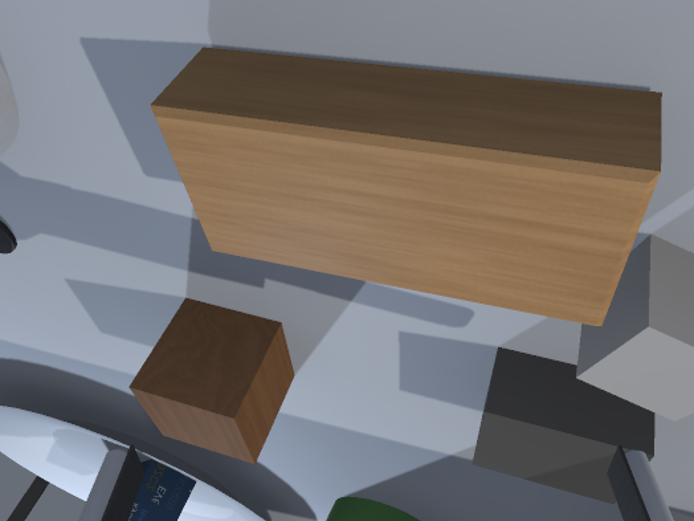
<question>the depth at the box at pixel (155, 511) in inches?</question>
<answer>roughly 13 inches</answer>
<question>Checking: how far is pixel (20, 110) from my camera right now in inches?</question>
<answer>roughly 6 inches</answer>
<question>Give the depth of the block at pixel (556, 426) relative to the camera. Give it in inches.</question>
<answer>roughly 5 inches</answer>
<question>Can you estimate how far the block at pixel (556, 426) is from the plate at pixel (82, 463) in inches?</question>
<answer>roughly 15 inches</answer>
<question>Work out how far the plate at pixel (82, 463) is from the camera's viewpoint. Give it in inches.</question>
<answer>roughly 16 inches</answer>
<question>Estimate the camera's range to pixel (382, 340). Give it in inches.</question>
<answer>roughly 7 inches</answer>
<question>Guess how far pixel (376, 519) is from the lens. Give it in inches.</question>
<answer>roughly 11 inches</answer>
